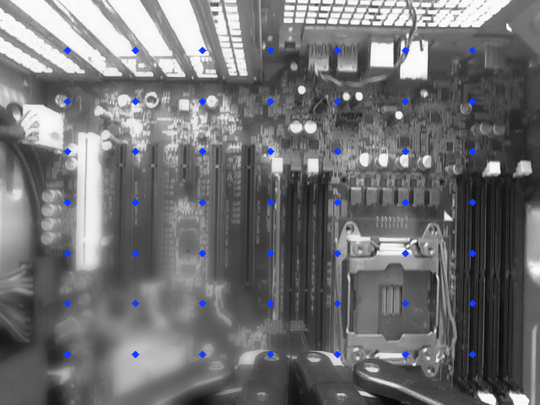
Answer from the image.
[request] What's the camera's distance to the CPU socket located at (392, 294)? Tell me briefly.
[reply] Maybe 0.219m.
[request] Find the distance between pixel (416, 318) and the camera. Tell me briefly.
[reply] 0.219m, roughly.
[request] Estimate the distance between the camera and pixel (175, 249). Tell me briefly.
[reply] Close to 0.221m.
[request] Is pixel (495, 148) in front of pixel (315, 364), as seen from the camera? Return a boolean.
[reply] False
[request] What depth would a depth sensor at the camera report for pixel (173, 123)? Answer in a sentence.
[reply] It's roughly 0.221m from the lens.
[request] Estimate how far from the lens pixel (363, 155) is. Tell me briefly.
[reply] 0.213m.
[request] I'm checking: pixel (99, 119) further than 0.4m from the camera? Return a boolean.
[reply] False
